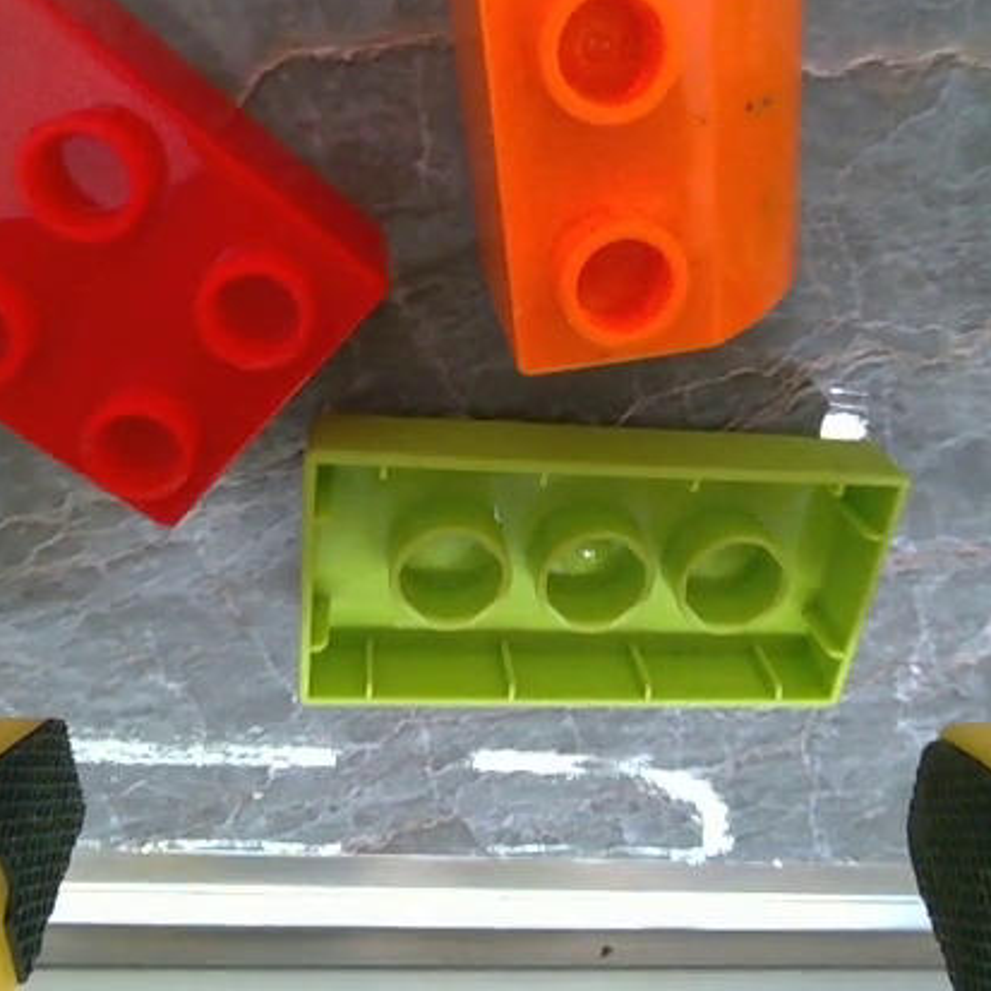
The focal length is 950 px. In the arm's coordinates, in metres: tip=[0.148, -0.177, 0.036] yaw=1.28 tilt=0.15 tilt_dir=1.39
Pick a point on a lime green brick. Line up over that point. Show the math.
Lime green brick: at (497, 565)
Spot straight below the gripper: (475, 672)
Error right in the picture: about 0.004 m
Error up in the picture: about 0.012 m
Picture right, in the arm's axes = (cos(yaw), sin(yaw)) = (cos(1.28), sin(1.28)) = (0.287, 0.958)
Picture up, in the arm's axes = (-sin(yaw), cos(yaw)) = (-0.958, 0.287)
Move = error right * picture right + error up * picture up = 0.004 * (0.287, 0.958) + 0.012 * (-0.958, 0.287) = (-0.010, 0.007) m
Target = tip + move = (0.148, -0.177) + (-0.010, 0.007) = (0.138, -0.170) m
Distance to move = sqrt((-0.010)^2 + 0.007^2) = 0.012 m
Already lined up (within 0.02 m)? 0.012 < 0.02, so yes
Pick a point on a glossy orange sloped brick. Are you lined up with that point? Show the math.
Glossy orange sloped brick: at (625, 44)
Spot straight below the gripper: (475, 672)
Error right in the picture: about 0.009 m
Error up in the picture: about 0.066 m
Picture right, in the arm's axes = (cos(yaw), sin(yaw)) = (cos(1.28), sin(1.28)) = (0.287, 0.958)
Picture up, in the arm's axes = (-sin(yaw), cos(yaw)) = (-0.958, 0.287)
Move = error right * picture right + error up * picture up = 0.009 * (0.287, 0.958) + 0.066 * (-0.958, 0.287) = (-0.061, 0.028) m
Target = tip + move = (0.148, -0.177) + (-0.061, 0.028) = (0.087, -0.149) m
Distance to move = sqrt((-0.061)^2 + 0.028^2) = 0.067 m
Lined up (within 0.02 m)? 0.067 >= 0.02, so no
